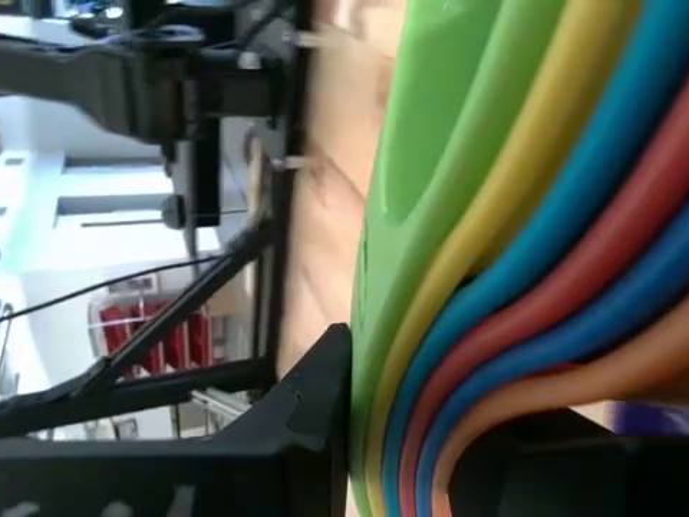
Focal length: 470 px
Please tell me the depth of the spot at pixel (105,369) as seen from the camera. Answer in m. Number only.

0.519

Please tell me the depth of the spot at pixel (576,497) as seen from the camera. Answer in m. Number only.

0.048

Please tell me the depth of the stacked handles at (465,359) as seen from the camera. Answer in m. Number only.

0.066

Please tell me the depth of the spot at pixel (134,348) as seen from the camera. Answer in m. Number only.

0.514

